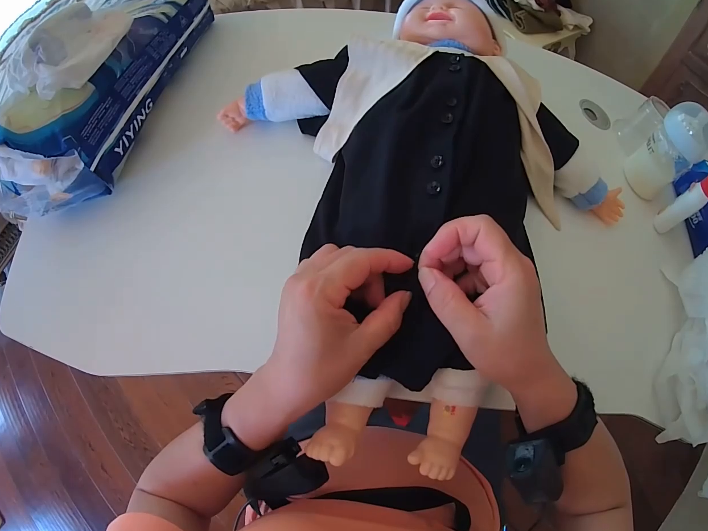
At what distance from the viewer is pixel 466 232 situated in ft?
0.630

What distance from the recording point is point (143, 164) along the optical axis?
34.4cm

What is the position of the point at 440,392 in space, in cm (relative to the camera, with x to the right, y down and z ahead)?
(6.6, 9.4, 24.7)

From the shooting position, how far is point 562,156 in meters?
0.301

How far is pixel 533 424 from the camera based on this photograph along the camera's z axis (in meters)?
0.199

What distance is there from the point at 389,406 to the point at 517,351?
349 mm

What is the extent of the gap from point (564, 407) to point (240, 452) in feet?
0.720

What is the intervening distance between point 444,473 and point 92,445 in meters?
1.272

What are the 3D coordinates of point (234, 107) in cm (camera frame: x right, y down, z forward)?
(-12.9, -17.8, 34.4)

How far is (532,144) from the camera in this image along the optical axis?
0.295 m

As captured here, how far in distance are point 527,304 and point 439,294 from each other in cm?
5.3

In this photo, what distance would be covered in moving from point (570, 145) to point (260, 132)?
338 mm

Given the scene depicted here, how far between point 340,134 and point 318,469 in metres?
0.294

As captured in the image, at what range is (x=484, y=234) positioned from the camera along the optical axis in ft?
0.607

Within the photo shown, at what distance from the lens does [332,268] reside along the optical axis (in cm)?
19.6

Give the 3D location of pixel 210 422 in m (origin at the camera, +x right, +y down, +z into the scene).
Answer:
(-0.100, 0.109, 0.213)

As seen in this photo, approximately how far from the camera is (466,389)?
238 mm

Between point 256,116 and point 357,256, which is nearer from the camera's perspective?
point 357,256

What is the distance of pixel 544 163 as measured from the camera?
30.4 centimetres
